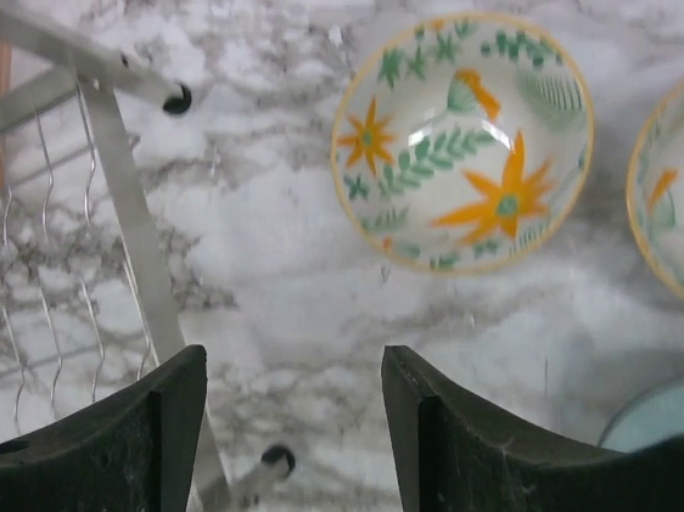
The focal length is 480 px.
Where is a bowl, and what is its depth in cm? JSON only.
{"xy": [464, 128], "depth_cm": 26.8}
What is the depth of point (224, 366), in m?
0.340
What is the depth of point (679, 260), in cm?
23.4
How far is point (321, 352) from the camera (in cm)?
31.6
